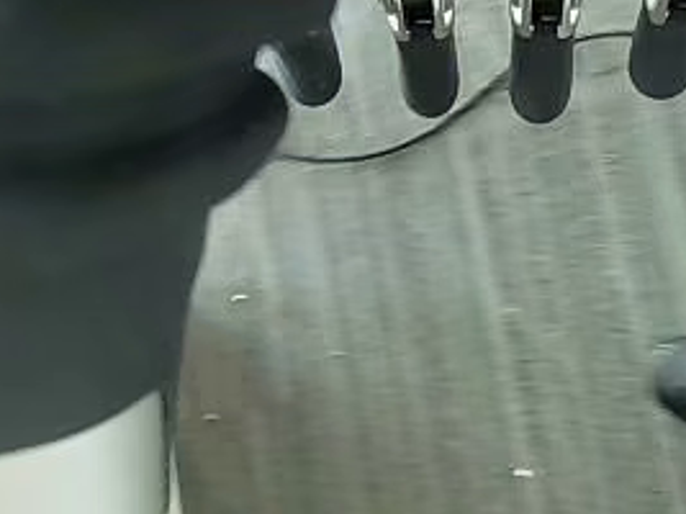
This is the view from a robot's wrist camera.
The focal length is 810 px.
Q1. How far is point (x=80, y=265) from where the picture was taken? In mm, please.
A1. 66 mm.

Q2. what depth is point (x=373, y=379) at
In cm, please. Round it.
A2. 72 cm.

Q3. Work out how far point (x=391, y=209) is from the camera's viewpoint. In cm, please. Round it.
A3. 70 cm.

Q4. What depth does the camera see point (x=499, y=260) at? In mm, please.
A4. 659 mm.

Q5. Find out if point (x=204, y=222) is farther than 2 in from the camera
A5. Yes.

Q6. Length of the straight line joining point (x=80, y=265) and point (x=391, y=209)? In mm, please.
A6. 638 mm.

